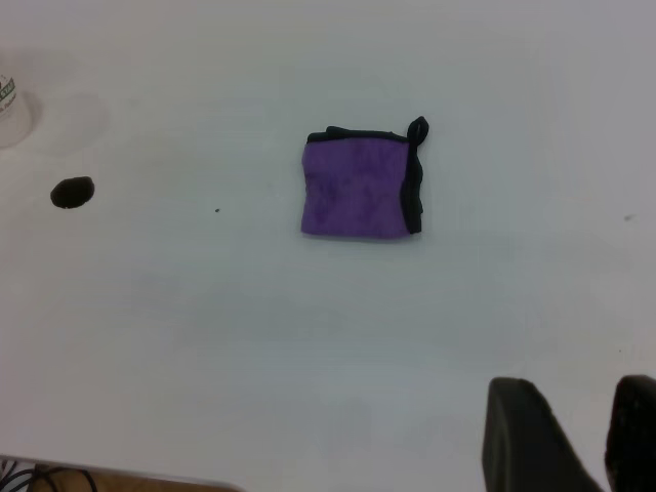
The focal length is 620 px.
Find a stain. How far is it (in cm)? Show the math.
Position in the image: (72, 193)
Edges: (50, 197), (94, 189)
Span in the image = sqrt((94 - 50)^2 + (197 - 189)^2) = 45 px
Actual span ≈ 4.4 cm
Distance = focal length * actual span / span in the image = 620 * 4.4 / 45 = 60.6 cm
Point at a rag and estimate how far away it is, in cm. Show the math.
Position in the image: (359, 185)
Edges: (304, 177), (422, 177)
Span in the image = 422 - 304 = 118 px
Actual span ≈ 11.2 cm
Distance = focal length * actual span / span in the image = 620 * 11.2 / 118 = 58.8 cm
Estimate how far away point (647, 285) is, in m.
0.515
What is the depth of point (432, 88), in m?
0.652
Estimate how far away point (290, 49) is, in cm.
70.4
